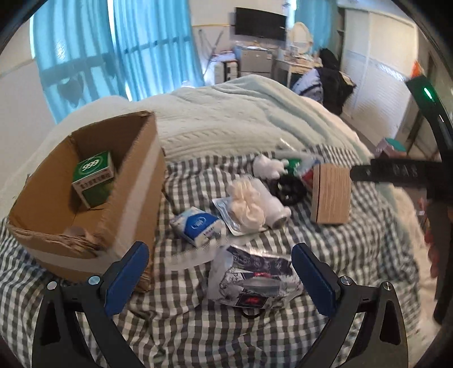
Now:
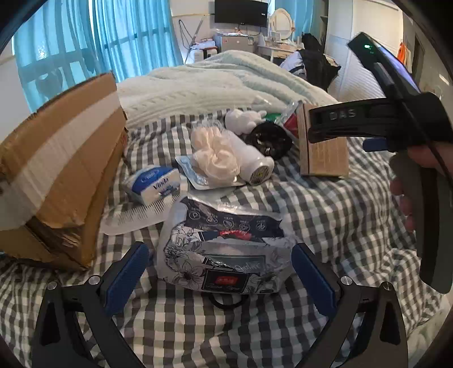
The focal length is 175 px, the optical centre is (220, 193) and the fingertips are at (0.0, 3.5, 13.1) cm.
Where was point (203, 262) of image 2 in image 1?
[242, 291]
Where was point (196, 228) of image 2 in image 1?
[236, 268]
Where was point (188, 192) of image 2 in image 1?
[227, 236]
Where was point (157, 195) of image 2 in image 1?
[205, 239]
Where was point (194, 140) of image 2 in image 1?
[232, 193]
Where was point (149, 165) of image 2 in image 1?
[192, 207]
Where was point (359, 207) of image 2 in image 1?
[351, 250]
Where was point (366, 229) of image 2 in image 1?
[355, 266]
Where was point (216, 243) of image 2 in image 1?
[250, 279]
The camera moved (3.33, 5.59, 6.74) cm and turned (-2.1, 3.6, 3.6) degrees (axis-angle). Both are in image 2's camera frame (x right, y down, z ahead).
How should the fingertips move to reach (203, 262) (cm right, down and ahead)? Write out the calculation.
In image 1: (242, 291)
Lens distortion: too large to triangulate
Depth ≈ 12.3 cm
Right of the camera ≈ -1.2 cm
Down from the camera ≈ 5.1 cm
From the fingertips = (right, down, depth) - fingertips = (-1.2, 5.1, 12.3) - (0.0, 3.5, 13.1) = (-1.2, 1.6, -0.8) cm
Between the fingers? maybe
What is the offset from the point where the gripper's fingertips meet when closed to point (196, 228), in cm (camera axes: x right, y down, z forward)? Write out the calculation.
In image 1: (236, 268)
Lens distortion: too large to triangulate
Depth ≈ 12.9 cm
Right of the camera = (x - centre x) · depth / focal length = (196 - 220) · 12.9 / 175 = -1.8 cm
Down from the camera = (y - centre y) · depth / focal length = (228 - 193) · 12.9 / 175 = 2.6 cm
From the fingertips = (right, down, depth) - fingertips = (-1.8, 2.6, 12.9) - (0.0, 3.5, 13.1) = (-1.8, -0.9, -0.2) cm
Between the fingers? yes
